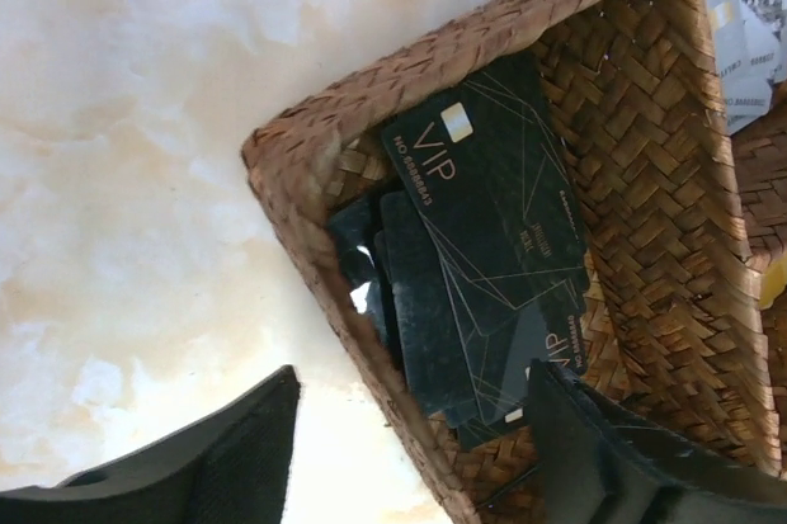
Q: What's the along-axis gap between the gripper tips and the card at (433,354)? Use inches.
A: 1.5
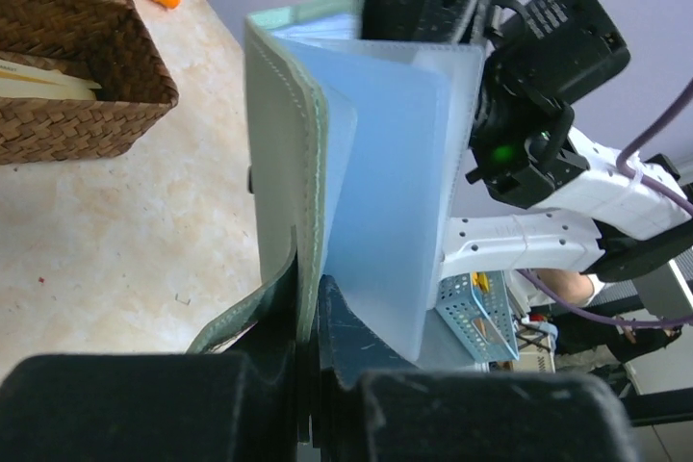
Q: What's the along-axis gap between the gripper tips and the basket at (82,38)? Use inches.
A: 10.3
